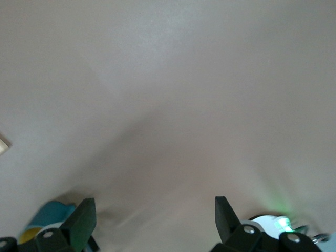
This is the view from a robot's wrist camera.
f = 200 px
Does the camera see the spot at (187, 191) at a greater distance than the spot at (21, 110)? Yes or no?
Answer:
yes
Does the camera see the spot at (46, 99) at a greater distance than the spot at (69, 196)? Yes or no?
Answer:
no
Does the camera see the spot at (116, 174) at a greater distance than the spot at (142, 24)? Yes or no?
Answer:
yes
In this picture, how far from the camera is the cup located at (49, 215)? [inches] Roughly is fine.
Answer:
19 inches
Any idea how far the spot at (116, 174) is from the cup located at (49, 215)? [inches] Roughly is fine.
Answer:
7 inches
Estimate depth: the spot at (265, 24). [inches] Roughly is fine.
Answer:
19 inches
